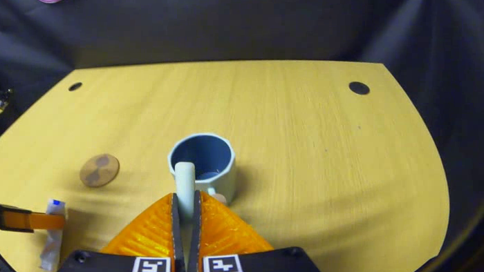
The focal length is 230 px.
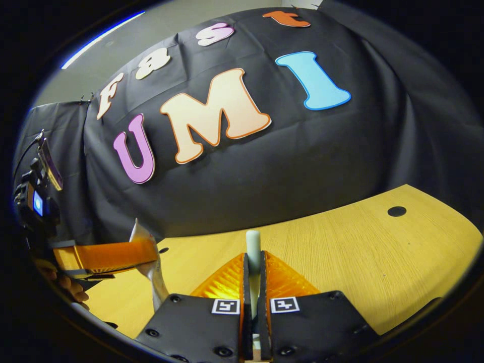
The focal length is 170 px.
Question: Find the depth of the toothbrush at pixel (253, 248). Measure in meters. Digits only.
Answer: 0.130

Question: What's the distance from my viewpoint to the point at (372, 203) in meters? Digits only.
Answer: 0.333

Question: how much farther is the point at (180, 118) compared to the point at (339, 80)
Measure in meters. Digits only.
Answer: 0.170

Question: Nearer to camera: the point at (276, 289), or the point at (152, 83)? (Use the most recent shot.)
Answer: point at (276, 289)

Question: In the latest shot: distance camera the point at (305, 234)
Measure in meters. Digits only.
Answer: 0.346

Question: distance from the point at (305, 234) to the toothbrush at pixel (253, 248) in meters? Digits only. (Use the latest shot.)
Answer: 0.271

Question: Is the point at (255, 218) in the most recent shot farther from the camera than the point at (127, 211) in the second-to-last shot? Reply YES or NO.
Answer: YES

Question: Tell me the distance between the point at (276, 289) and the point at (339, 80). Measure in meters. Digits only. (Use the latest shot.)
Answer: 0.623

